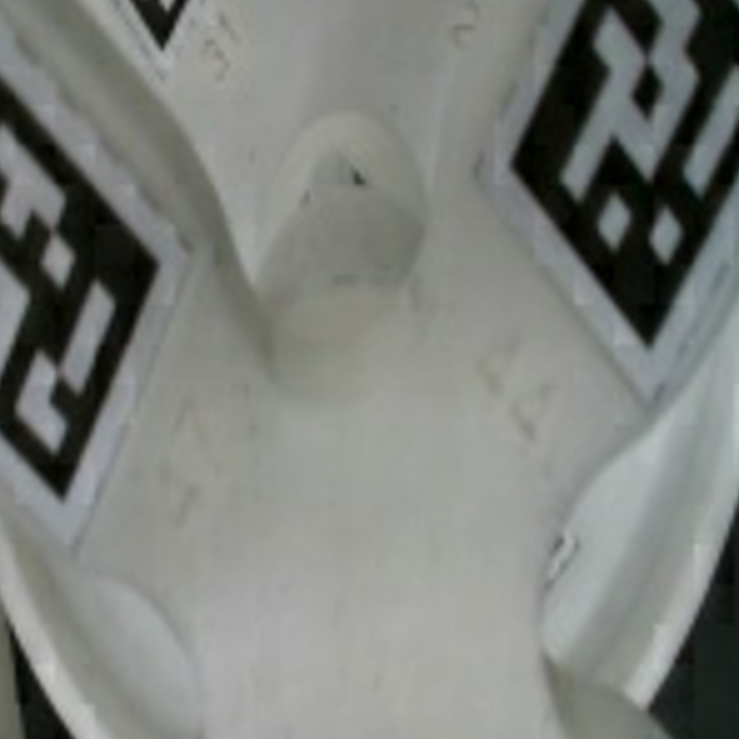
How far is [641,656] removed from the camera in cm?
20.8

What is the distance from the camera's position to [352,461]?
0.282 ft

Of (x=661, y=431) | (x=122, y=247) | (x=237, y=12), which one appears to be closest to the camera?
(x=122, y=247)

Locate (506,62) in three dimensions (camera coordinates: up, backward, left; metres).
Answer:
(0.017, -0.080, -0.013)

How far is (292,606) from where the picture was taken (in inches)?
3.49

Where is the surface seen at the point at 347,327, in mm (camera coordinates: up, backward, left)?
(3, -95, 3)

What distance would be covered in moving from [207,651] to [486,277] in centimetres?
3.9

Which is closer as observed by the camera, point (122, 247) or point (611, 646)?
point (122, 247)

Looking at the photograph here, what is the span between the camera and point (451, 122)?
3.24 inches

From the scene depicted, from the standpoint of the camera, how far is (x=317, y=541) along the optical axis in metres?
0.087

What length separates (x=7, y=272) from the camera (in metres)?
0.079

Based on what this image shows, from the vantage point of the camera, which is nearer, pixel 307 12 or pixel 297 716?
pixel 297 716

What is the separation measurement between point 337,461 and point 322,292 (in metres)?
0.022

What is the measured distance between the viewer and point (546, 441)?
0.088 m

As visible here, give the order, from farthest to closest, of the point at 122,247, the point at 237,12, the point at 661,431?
the point at 661,431
the point at 237,12
the point at 122,247

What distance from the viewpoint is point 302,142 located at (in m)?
0.194

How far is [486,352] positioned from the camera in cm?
8.5

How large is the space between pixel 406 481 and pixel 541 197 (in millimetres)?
22

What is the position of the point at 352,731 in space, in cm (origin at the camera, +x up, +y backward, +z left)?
(-2.4, -9.2, 0.2)

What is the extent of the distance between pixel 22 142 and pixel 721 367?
17.4cm

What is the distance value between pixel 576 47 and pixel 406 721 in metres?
0.046

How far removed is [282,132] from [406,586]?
118mm

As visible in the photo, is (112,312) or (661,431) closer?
(112,312)
